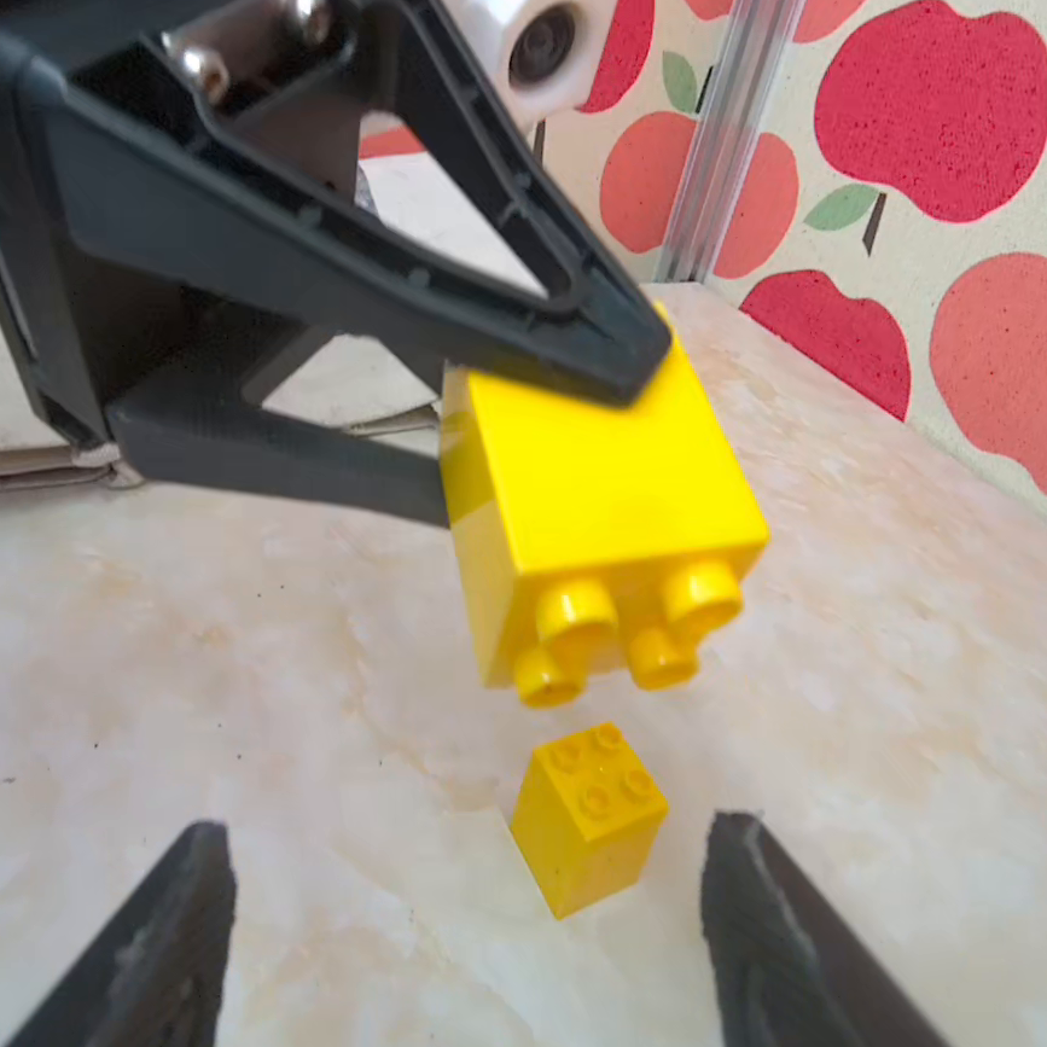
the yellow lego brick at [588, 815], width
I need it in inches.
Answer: 1.9 in
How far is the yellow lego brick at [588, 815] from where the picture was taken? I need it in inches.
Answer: 9.5 in
